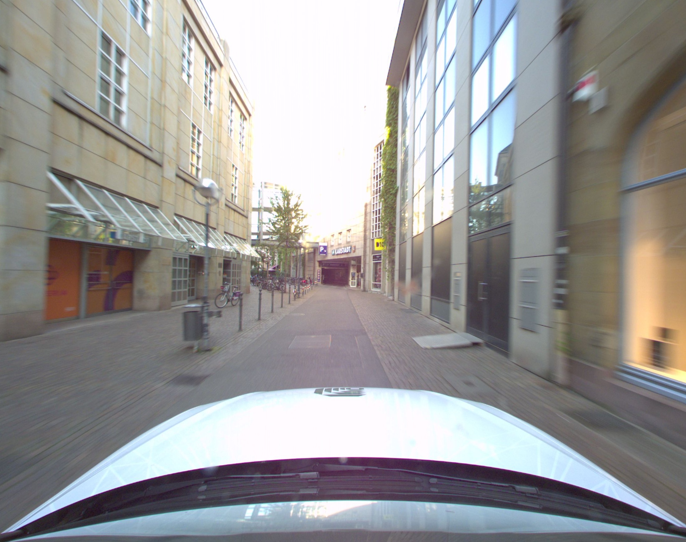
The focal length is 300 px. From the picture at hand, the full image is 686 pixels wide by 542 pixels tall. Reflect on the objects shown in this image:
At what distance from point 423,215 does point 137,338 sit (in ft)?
31.5

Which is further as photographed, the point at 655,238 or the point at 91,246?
the point at 91,246

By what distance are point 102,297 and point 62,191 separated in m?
4.18

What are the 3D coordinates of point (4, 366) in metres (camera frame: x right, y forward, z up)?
(-5.46, 4.75, -1.51)

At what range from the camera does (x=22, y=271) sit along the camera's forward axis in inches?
249

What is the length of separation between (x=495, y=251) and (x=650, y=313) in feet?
7.98

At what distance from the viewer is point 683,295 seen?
407 centimetres

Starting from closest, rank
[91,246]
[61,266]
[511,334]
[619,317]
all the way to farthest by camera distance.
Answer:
[619,317] < [511,334] < [61,266] < [91,246]

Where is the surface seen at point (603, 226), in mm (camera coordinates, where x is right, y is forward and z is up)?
(3124, 3759, 529)

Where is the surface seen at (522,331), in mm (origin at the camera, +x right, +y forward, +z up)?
(2904, 5037, -971)

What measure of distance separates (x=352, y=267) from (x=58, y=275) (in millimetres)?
27014

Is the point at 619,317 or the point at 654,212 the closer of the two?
the point at 619,317

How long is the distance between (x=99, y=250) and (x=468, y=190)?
11.2 metres

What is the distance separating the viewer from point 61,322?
328 inches

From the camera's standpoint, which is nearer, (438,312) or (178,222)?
(438,312)

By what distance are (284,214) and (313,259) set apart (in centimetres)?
1995

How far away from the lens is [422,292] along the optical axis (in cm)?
1128

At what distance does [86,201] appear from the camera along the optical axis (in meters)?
8.20

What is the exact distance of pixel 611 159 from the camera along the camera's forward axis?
3746mm

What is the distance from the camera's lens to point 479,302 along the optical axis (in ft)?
22.3

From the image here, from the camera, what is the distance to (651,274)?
3.83 meters

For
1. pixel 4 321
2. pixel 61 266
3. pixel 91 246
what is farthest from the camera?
pixel 91 246

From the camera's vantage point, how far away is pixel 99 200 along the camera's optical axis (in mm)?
8431
